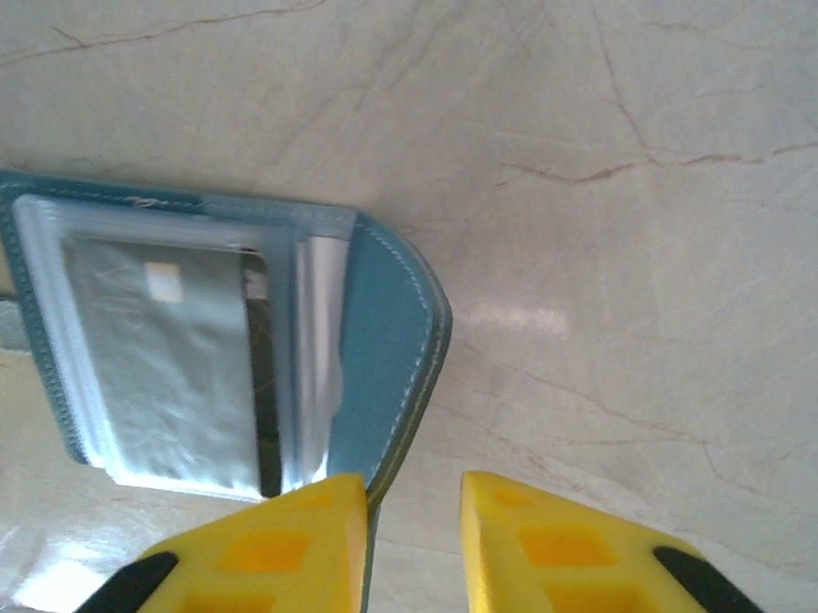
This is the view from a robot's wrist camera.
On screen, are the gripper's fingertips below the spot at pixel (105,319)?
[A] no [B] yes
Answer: [B] yes
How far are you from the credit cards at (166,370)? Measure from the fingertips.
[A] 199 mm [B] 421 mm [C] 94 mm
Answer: [C] 94 mm
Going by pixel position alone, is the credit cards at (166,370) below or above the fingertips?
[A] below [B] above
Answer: [B] above
